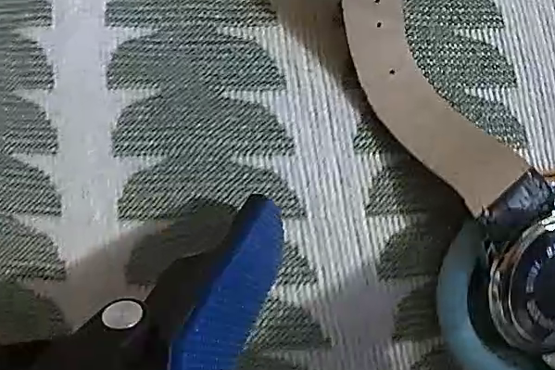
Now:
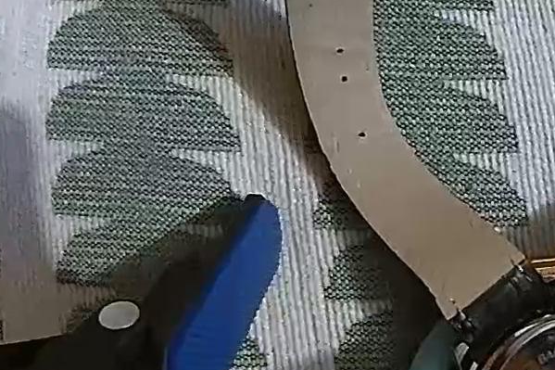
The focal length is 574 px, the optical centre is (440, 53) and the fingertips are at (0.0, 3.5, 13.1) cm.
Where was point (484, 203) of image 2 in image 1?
[492, 128]
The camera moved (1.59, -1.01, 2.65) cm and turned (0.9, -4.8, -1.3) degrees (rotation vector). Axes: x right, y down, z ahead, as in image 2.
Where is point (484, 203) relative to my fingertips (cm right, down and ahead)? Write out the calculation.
In image 1: (492, 128)
Lens distortion: small
Without the rotation = (492, 128) rotated by (-0.9, 4.8, 1.3) degrees = (539, 140)
Shift in y = 140 − 203 = -63 px
Pixels from centre = 140 − 53 = 87 px
Depth = (focal length × move down − pixels from centre × move ahead) / shift = (574 × (-1.01) − 87 × 2.65) / (-63) = (-579.74 − 230.55) / (-63) = -810.29 / (-63) = 12.9 cm
Right of the camera = (x − centre x) × depth / focal length = (484 − 440) × 12.9 / 574 = 1.0 cm
Down from the camera = (y − centre y) × depth / focal length = (203 − 53) × 12.9 / 574 = 3.4 cm
From the fingertips = (right, down, depth) − fingertips = (1.0, 3.4, 12.9) − (0.0, 3.5, 13.1) = (1.0, -0.1, -0.2) cm
Would the fingertips close on that exact spot? yes
